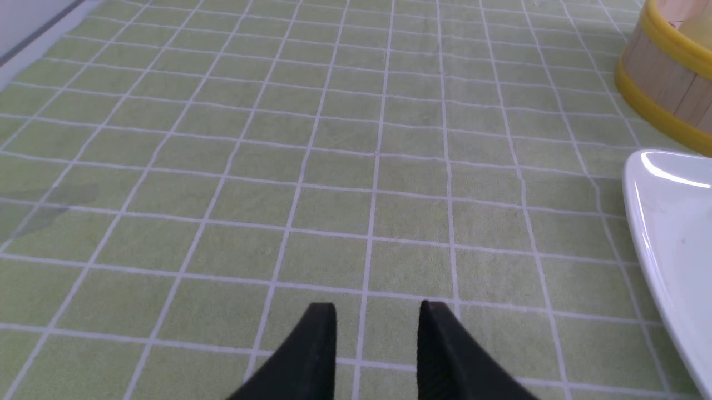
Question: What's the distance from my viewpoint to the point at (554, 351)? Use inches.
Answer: 9.9 inches

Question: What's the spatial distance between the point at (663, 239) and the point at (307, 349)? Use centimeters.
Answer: 29.1 centimeters

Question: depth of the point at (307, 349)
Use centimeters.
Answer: 9.1 centimeters

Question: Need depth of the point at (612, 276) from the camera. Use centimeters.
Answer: 29.0 centimeters

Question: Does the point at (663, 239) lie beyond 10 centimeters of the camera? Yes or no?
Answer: Yes

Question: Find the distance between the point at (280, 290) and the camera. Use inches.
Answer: 10.6 inches

